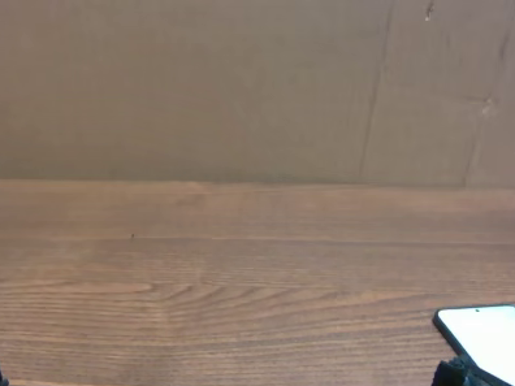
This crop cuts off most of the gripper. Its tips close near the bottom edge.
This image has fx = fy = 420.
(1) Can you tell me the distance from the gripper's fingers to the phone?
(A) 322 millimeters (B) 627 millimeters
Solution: A
